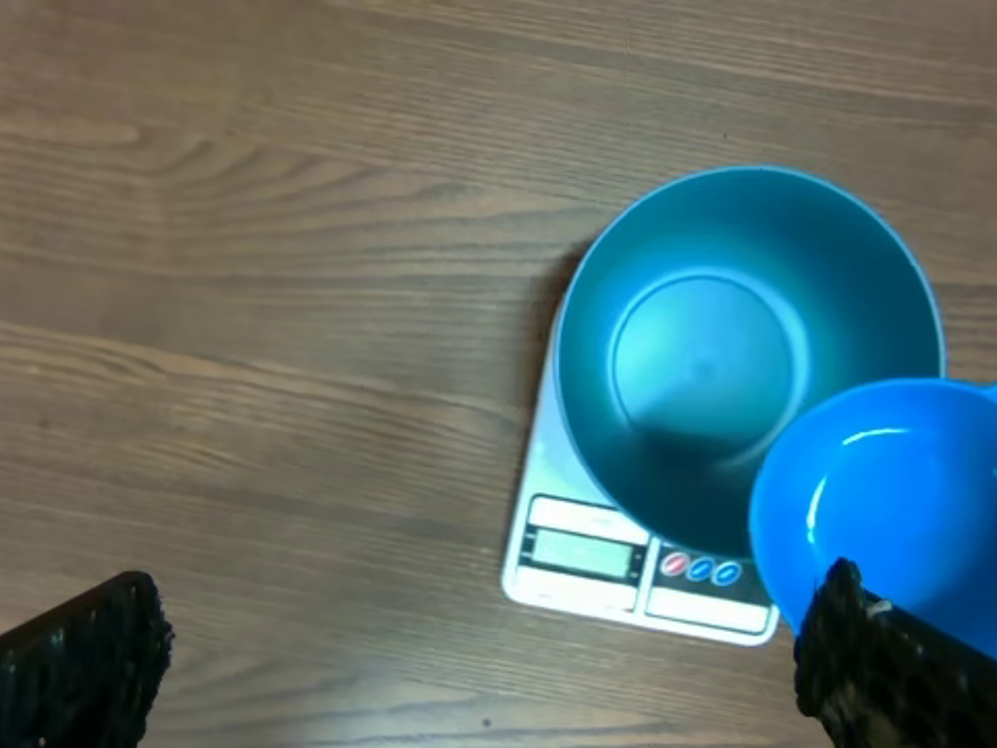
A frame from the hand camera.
Input: Give the along-axis distance from the fingertip plane to the scale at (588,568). Report lengths in cm. Tell me briefly.
Output: About 21.0 cm.
Input: What is the depth gap between the gripper fingertips and the blue bowl at (750,304), along the approach direction only, in cm? Tell me briefly.
Output: Approximately 25.7 cm.
Input: If you want to line up with the scale, is it a left or a right move? Tell me briefly.
Output: Looks like right.
